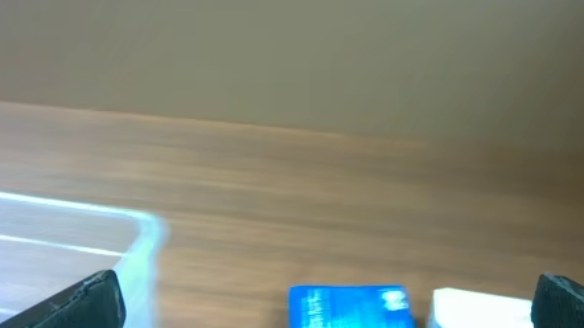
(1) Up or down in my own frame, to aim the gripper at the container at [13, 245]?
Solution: down
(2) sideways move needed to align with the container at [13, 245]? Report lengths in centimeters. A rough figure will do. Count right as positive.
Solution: -28
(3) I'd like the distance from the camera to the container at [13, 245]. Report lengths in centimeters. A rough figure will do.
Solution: 36
